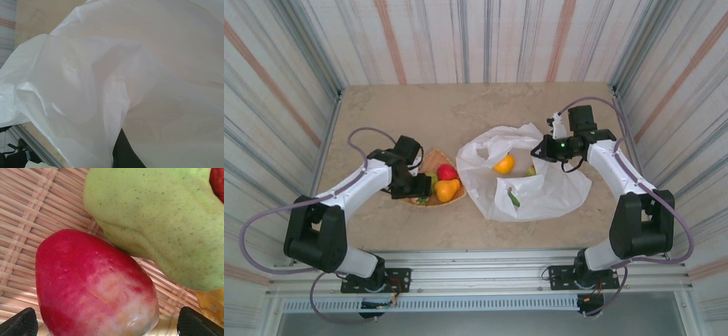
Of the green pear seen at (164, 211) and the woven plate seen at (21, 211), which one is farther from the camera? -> The woven plate.
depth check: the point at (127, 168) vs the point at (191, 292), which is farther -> The point at (191, 292).
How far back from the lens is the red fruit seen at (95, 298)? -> 0.080 m.
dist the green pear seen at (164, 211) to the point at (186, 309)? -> 0.051 m.
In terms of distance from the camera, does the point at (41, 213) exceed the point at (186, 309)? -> Yes.
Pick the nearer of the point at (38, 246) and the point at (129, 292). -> The point at (129, 292).
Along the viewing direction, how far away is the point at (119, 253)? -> 0.095 m.
